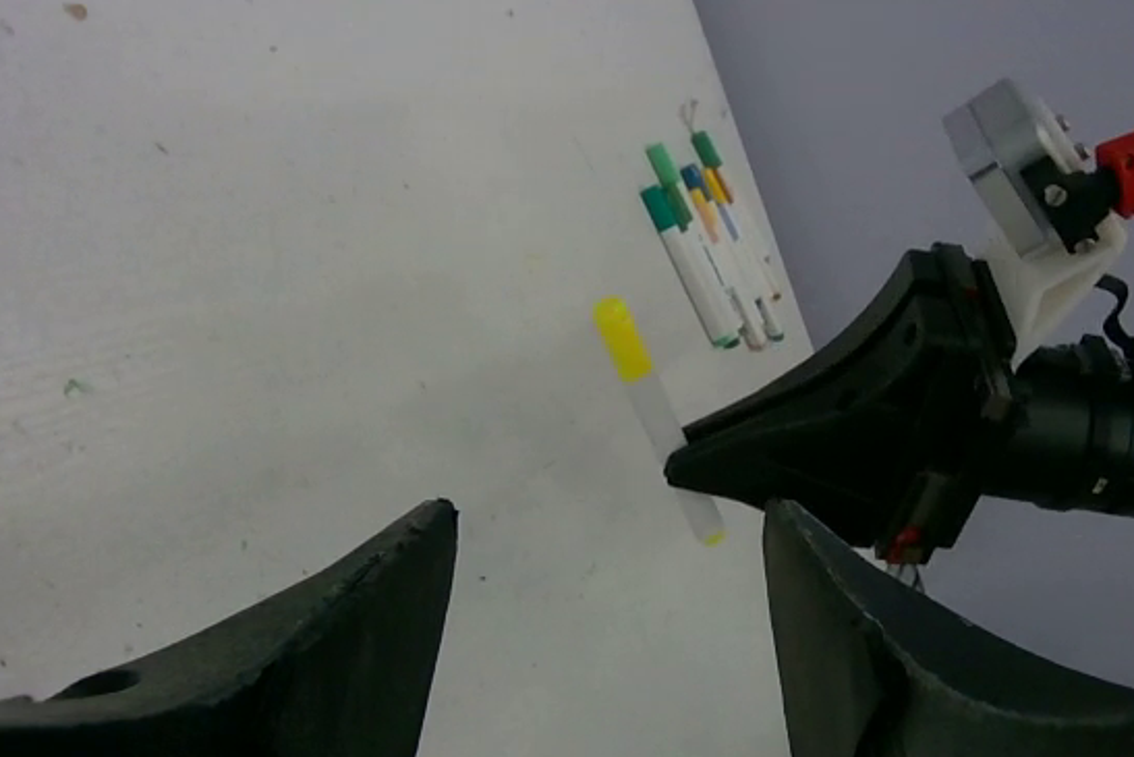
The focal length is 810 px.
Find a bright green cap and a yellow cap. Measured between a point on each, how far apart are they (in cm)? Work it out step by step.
Bright green cap: at (654, 198), depth ≈ 54.4 cm
Yellow cap: at (616, 326), depth ≈ 28.7 cm
Difference across the image ≈ 10.2 cm
Depth difference = 54.4 - 28.7 = 25.7 cm
Distance = √(difference across the image² + depth difference²) = √(10.2² + 25.7²) = 27.7 cm
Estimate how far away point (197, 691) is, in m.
0.067
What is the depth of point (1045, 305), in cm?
24.3
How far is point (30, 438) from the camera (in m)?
0.222
